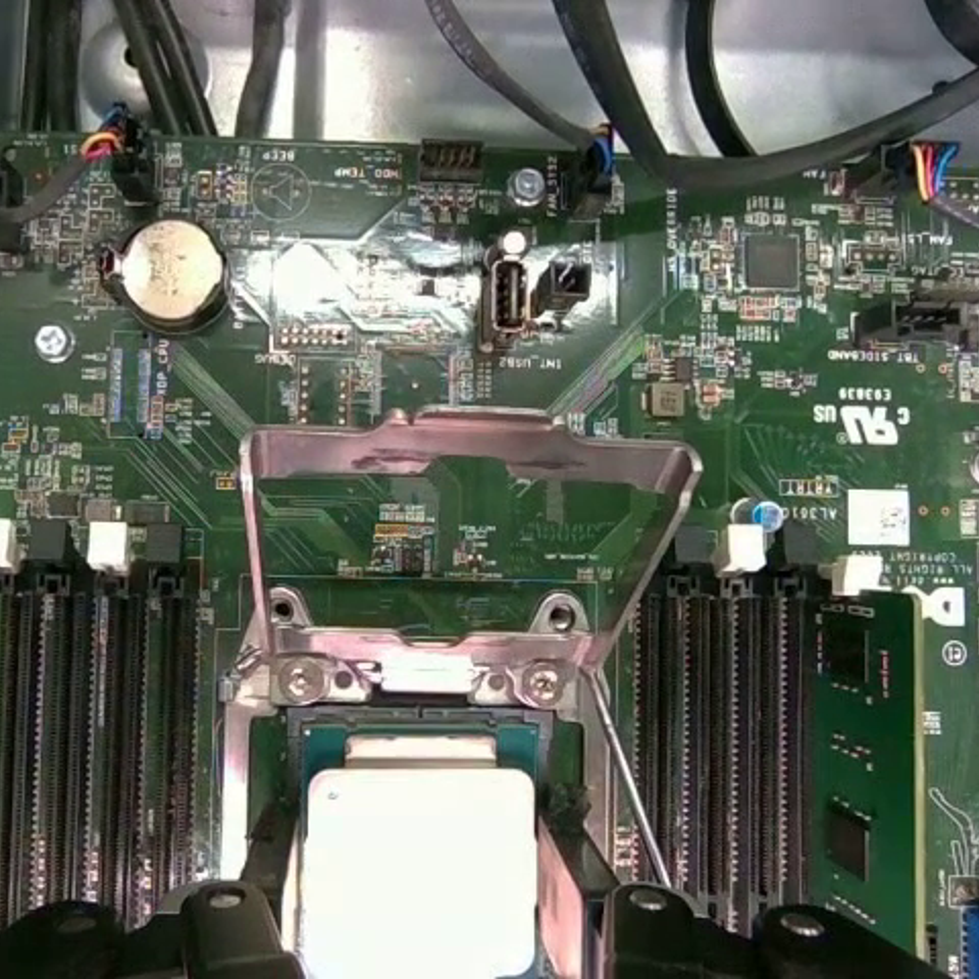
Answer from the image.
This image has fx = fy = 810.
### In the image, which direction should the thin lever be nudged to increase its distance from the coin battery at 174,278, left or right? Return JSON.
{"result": "right"}

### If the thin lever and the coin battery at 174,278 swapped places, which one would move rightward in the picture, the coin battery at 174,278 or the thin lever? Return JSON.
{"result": "the coin battery"}

